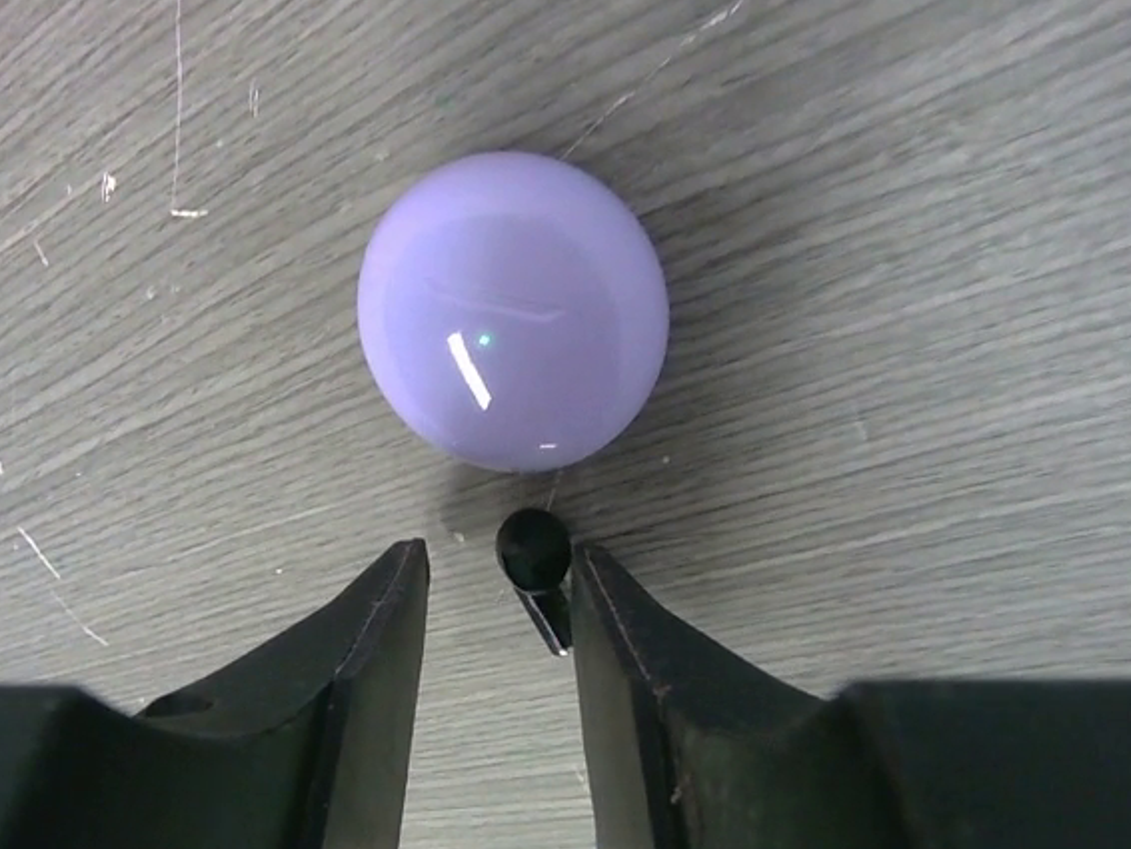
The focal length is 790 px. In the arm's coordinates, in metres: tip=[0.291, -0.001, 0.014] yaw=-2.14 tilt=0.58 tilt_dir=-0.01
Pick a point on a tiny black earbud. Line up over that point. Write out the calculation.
Tiny black earbud: at (534, 546)
Where the gripper would land: (497, 558)
Offset right in the picture ≈ 0.007 m
Offset up in the picture ≈ 0.003 m
Picture right, in the arm's axes = (cos(yaw), sin(yaw)) = (cos(-2.14), sin(-2.14)) = (-0.539, -0.842)
Picture up, in the arm's axes = (-sin(yaw), cos(yaw)) = (0.842, -0.539)
Move = offset right × picture right + offset up × picture up = 0.007 × (-0.539, -0.842) + 0.003 × (0.842, -0.539) = (-0.001, -0.008) m
Goal = tip + move = (0.291, -0.001) + (-0.001, -0.008) = (0.290, -0.009) m
Distance to move = √((-0.001)² + (-0.008)²) = 0.008 m
Already lined up (within 0.02 m)? 0.008 < 0.02, so yes
